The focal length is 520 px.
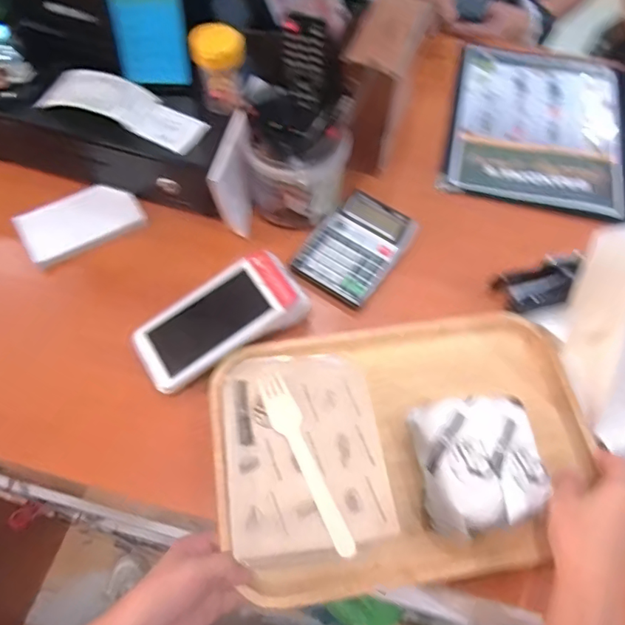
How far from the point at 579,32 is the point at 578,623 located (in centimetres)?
135.4

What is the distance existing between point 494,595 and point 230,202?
0.455 metres

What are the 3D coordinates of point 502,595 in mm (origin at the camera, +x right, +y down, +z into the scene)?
(162, 241, 440)

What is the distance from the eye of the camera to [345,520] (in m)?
0.398

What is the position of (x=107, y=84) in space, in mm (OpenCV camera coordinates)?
(-229, -255, 579)

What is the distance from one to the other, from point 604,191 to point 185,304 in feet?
1.749

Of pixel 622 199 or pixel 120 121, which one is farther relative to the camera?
pixel 622 199

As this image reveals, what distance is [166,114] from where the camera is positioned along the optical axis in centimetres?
57.2

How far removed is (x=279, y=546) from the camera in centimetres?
39.1

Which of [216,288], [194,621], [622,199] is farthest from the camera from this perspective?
[622,199]

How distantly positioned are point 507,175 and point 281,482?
1.614 ft

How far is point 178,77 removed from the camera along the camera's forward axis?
0.588 m

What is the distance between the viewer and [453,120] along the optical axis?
2.374ft

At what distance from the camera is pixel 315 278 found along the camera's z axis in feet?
1.893

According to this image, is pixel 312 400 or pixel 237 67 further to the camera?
pixel 237 67

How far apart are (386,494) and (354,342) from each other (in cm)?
16.9

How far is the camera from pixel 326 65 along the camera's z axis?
52.3 cm

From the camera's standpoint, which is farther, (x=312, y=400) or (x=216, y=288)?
(x=216, y=288)

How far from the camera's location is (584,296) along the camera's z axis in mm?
459

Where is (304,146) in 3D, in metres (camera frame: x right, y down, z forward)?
(-0.008, -0.181, 0.565)

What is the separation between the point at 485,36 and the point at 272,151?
0.501 m

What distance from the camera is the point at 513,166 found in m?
0.675

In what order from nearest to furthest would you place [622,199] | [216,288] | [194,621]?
[194,621] → [216,288] → [622,199]
